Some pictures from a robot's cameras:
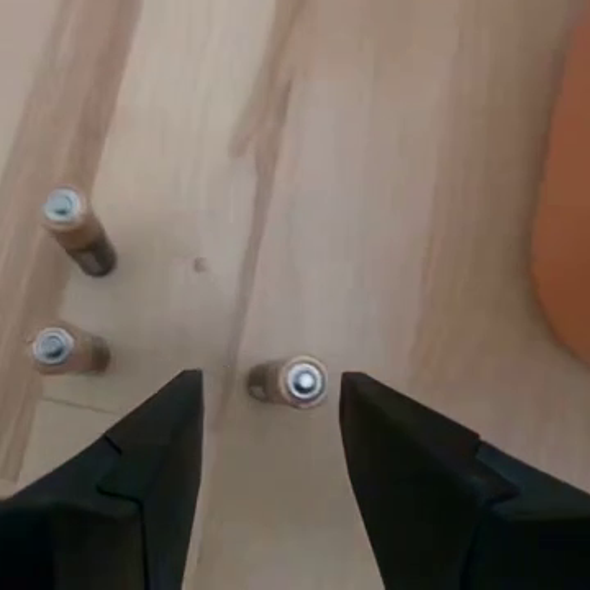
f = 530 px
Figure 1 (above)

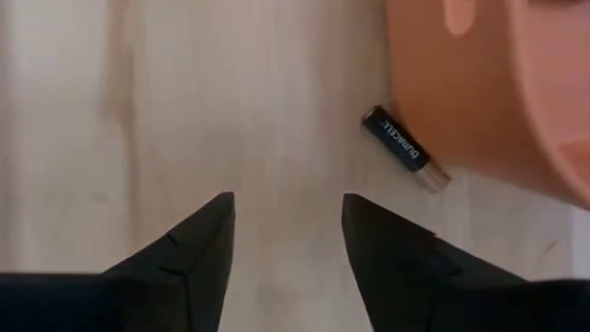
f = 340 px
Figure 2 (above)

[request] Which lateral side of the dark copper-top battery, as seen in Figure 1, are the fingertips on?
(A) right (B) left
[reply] A
